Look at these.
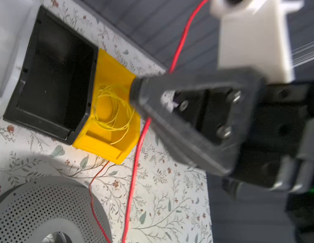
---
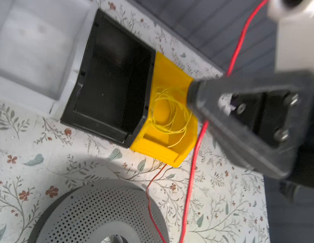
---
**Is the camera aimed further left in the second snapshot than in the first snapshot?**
yes

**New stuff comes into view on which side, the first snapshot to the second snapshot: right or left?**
left

